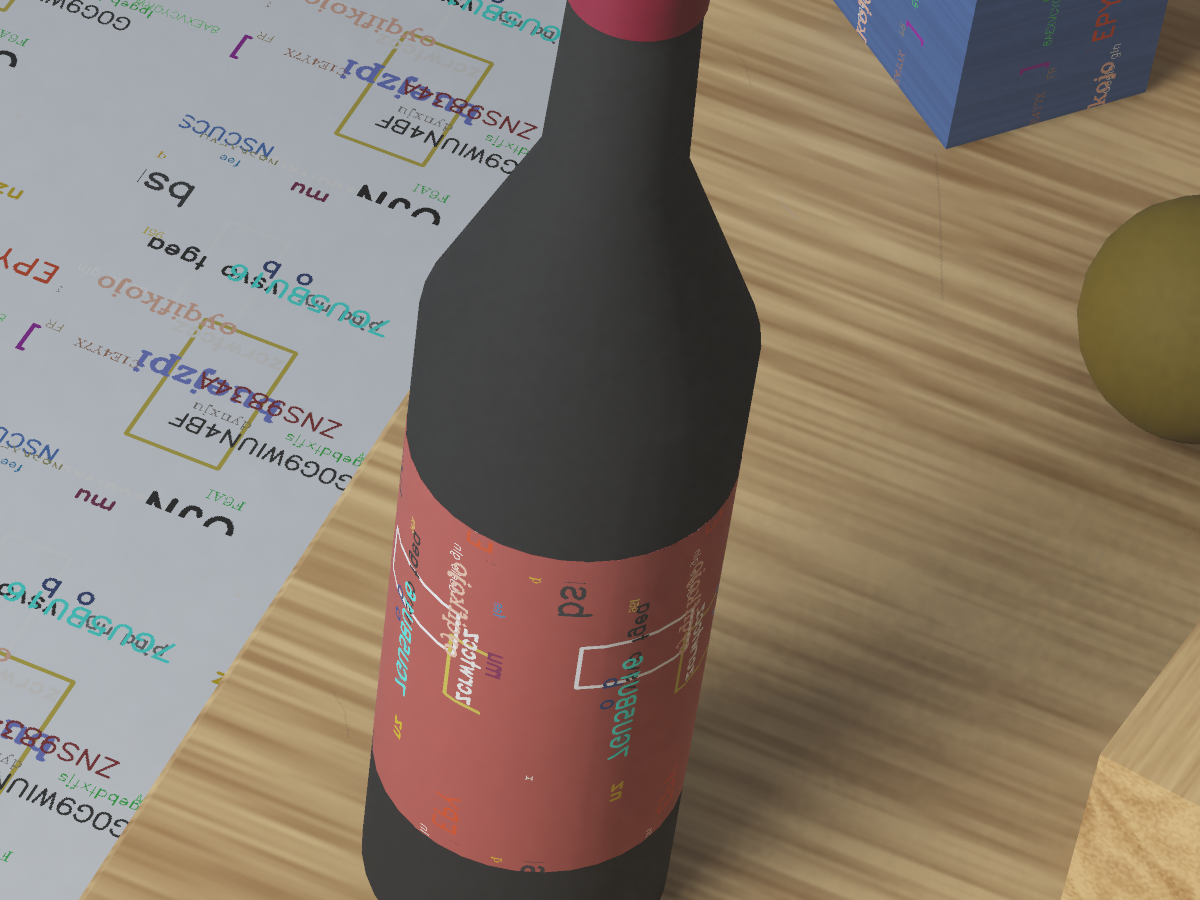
<question>Length of the straight line joining the spot at pixel x=641, y=496 and the spot at pixel x=1108, y=303?
A: 0.50 metres
B: 0.27 metres
C: 0.15 metres
D: 0.08 metres</question>
<answer>B</answer>
<question>What's the camera's distance to the spot at pixel x=637, y=523?
A: 0.73 metres
B: 0.47 metres
C: 1.11 metres</question>
<answer>C</answer>
<question>Compute the depth of the spot at pixel x=1108, y=303 in camera coordinates.
A: 0.72 metres
B: 1.34 metres
C: 2.49 metres</question>
<answer>B</answer>
<question>Depth to the spot at pixel x=746, y=279, please.
A: 0.66 metres
B: 6.40 metres
C: 1.40 metres
D: 2.99 metres</question>
<answer>C</answer>
<question>Which would the camera see as farther away: the spot at pixel x=641, y=496 or the spot at pixel x=186, y=13?
A: the spot at pixel x=641, y=496
B: the spot at pixel x=186, y=13</question>
<answer>B</answer>
<question>What's the distance from my viewpoint to the spot at pixel x=736, y=243?
A: 3.28 metres
B: 2.15 metres
C: 1.41 metres
D: 0.93 metres</question>
<answer>C</answer>
